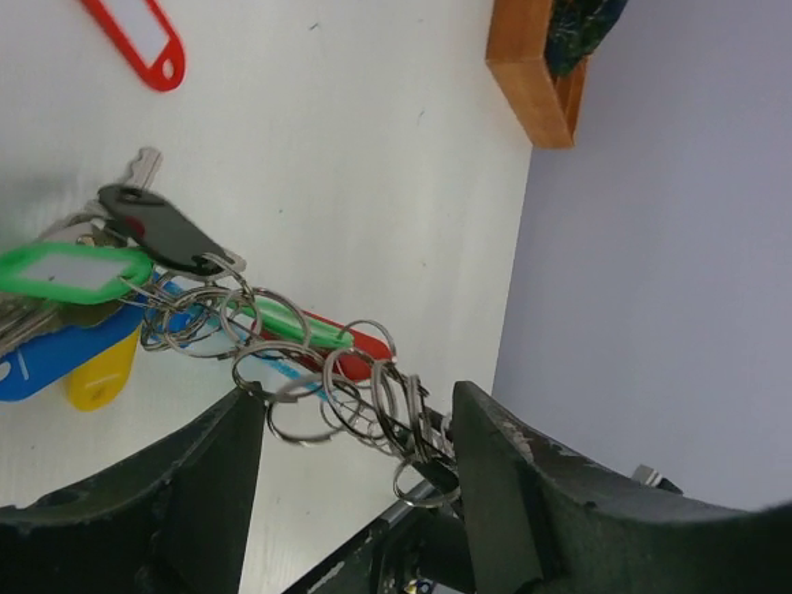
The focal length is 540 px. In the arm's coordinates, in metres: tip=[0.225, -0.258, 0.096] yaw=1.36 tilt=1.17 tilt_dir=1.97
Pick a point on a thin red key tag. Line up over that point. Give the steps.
Thin red key tag: at (134, 23)
Spot straight below the gripper: (133, 342)
Error right in the picture: about 0.014 m
Error up in the picture: about 0.103 m
Picture right, in the arm's axes = (cos(yaw), sin(yaw)) = (cos(1.36), sin(1.36)) = (0.209, 0.978)
Picture up, in the arm's axes = (-sin(yaw), cos(yaw)) = (-0.978, 0.209)
Move = error right * picture right + error up * picture up = 0.014 * (0.209, 0.978) + 0.103 * (-0.978, 0.209) = (-0.098, 0.035) m
Target = tip + move = (0.225, -0.258) + (-0.098, 0.035) = (0.127, -0.223) m
Length of the move = sqrt((-0.098)^2 + 0.035^2) = 0.104 m
Lined up to begin with (within 0.02 m)? 0.104 >= 0.02, so no
